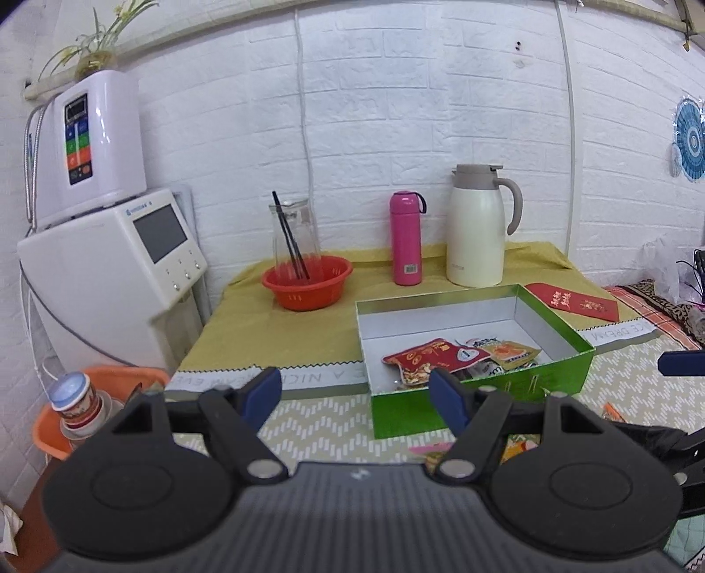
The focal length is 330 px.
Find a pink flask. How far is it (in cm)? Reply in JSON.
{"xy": [405, 207], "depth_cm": 65.8}
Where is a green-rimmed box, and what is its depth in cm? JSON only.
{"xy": [505, 313], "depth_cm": 53.1}
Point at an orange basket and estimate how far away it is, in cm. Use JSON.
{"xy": [118, 381], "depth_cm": 56.8}
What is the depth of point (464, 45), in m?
0.571
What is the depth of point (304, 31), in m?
0.548
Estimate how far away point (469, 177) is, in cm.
61.4
